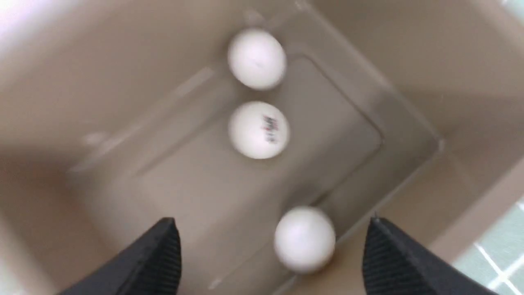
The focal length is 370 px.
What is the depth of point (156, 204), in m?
0.26
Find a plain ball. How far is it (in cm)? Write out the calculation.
Pixel: (304, 234)
Endpoints: (304, 206), (304, 273)
Apparent span = 273 - 206 = 67 px
Actual span ≈ 4.2 cm
Distance = focal length * actual span / apparent span = 370 * 4.2 / 67 = 23.2 cm
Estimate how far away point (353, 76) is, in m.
0.29
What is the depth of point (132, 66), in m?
0.23
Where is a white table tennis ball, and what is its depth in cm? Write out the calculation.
Pixel: (259, 127)
Endpoints: (229, 130), (288, 130)
Apparent span = 288 - 229 = 59 px
Actual span ≈ 4.0 cm
Distance = focal length * actual span / apparent span = 370 * 4.0 / 59 = 25.1 cm
